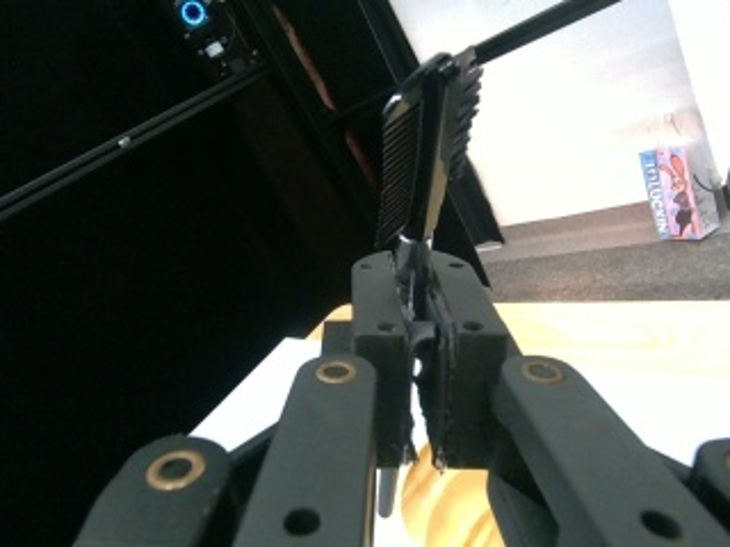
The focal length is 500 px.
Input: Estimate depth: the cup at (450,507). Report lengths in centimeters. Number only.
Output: 24
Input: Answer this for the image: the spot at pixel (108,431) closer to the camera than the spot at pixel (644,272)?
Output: Yep.
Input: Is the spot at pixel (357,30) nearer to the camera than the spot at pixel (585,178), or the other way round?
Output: spot at pixel (357,30)
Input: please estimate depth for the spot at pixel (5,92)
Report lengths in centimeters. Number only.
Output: 99
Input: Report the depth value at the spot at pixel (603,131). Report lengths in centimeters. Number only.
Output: 144
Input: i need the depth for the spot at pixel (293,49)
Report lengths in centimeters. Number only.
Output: 134
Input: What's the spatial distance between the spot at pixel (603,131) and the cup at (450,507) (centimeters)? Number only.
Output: 146
